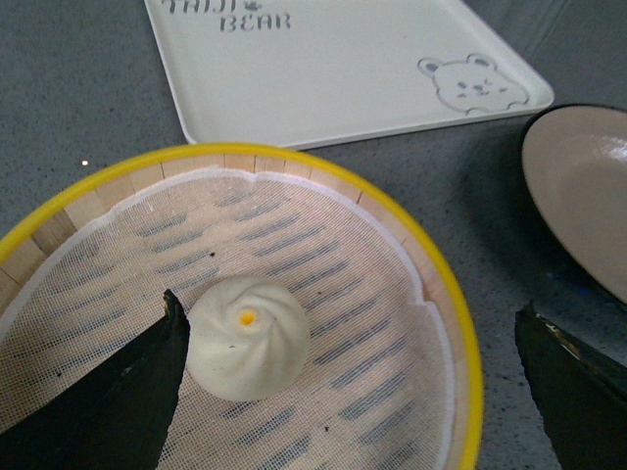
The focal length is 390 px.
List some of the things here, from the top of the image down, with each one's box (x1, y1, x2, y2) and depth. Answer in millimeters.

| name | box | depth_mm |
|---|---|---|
| white rectangular tray | [145, 0, 554, 148] | 375 |
| beige round plate | [522, 106, 627, 302] | 332 |
| round bamboo steamer basket | [0, 144, 483, 469] | 173 |

